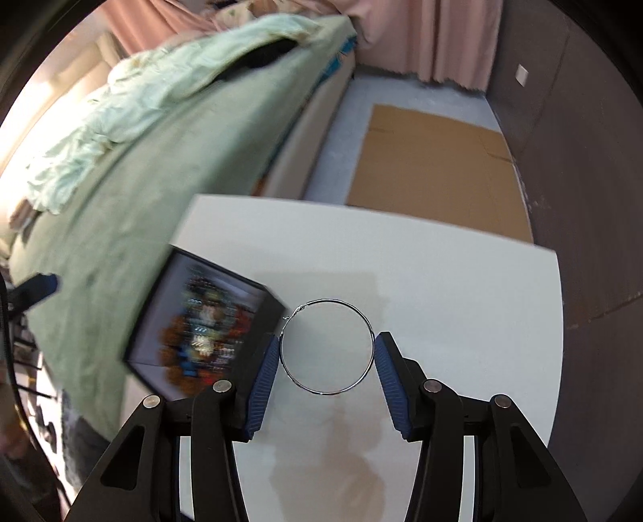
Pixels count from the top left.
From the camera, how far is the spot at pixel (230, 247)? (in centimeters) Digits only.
24.2
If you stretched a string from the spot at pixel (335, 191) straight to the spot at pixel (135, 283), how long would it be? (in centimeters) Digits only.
68.9
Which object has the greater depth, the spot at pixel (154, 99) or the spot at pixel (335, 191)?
spot at pixel (335, 191)
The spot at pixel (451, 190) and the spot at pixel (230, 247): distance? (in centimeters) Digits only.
79.3
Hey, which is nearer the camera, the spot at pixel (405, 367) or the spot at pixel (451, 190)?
spot at pixel (405, 367)
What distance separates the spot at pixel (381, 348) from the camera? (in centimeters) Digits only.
10.5
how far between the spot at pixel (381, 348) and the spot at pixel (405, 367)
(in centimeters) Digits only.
1.9
